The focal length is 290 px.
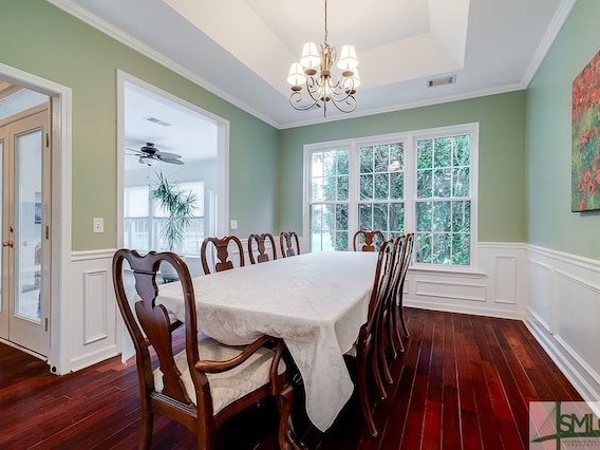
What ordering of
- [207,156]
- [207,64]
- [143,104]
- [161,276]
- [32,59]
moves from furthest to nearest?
[207,156] > [161,276] > [143,104] > [207,64] > [32,59]

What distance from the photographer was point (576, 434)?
5.11ft

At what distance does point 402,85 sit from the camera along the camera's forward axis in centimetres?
347

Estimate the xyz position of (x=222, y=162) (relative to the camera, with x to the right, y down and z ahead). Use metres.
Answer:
(-1.01, -0.82, 3.81)

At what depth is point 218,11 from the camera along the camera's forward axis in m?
2.63

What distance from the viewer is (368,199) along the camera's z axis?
4.35 m

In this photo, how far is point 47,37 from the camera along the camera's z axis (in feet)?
7.07

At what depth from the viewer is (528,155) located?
10.8 feet

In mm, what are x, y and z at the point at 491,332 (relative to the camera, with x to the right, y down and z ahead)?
(2043, 1140, 3038)

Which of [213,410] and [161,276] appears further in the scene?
[161,276]

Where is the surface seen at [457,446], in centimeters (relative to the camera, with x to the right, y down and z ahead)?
(81, 113, 146)

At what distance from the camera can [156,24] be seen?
2.47 metres

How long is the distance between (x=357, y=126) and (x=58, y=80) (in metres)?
3.48

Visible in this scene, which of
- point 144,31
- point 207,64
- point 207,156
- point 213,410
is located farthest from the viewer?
point 207,156

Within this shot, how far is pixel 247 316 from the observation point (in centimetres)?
126

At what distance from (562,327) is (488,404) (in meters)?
1.06

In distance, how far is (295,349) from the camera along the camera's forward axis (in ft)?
3.96

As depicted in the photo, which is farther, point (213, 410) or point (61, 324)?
point (61, 324)

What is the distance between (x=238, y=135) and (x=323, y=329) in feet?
11.4

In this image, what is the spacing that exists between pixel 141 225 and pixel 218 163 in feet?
16.9

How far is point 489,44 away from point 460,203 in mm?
1834

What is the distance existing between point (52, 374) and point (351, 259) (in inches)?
102

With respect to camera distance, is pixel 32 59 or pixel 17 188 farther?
pixel 17 188
